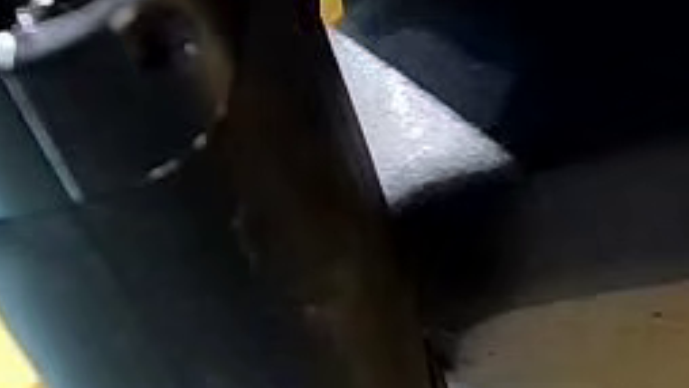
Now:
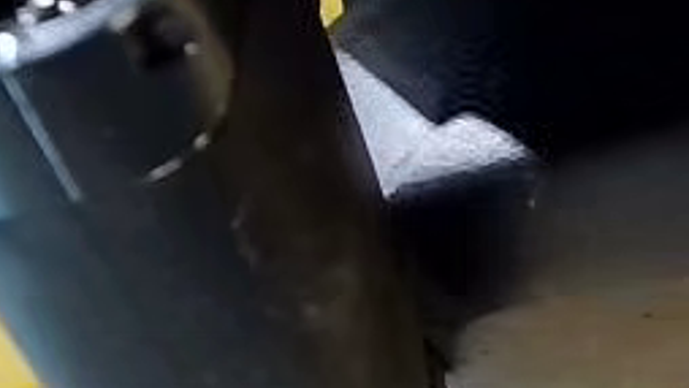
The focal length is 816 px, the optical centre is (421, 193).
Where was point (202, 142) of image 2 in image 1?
on the gripper
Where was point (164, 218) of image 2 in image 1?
on the gripper
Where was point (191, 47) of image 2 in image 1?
on the gripper
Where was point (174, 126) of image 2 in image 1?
on the gripper
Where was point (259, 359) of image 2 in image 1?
on the gripper
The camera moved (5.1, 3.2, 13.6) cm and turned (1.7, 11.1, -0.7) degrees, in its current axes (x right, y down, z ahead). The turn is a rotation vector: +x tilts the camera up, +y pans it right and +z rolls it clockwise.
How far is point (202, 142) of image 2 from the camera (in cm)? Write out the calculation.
In image 1: it moves with the camera, so can't triangulate
Estimated depth ≈ 6.0 cm
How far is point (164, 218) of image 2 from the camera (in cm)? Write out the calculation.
In image 1: it moves with the camera, so can't triangulate
Estimated depth ≈ 6.1 cm
